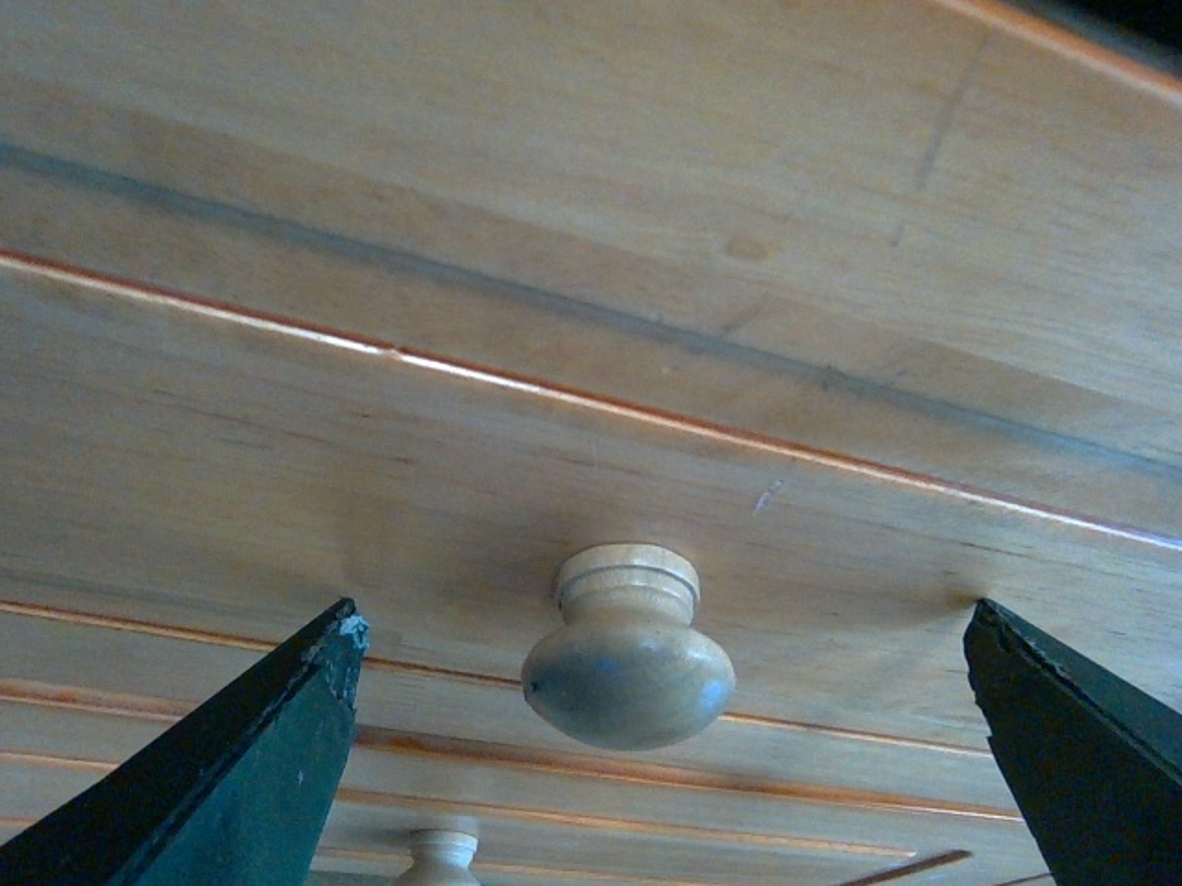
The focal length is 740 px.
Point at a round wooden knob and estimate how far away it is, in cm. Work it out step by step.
Location: (628, 663)
Edges: (602, 746), (675, 555)
Span in pixels = sqrt((675 - 602)^2 + (746 - 555)^2) = 204 px
Actual span ≈ 2.4 cm
Distance from the camera = focal length * actual span / span in pixels = 740 * 2.4 / 204 = 8.7 cm
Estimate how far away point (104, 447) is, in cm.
7.9
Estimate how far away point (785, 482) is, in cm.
8.1
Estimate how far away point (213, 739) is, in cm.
7.2
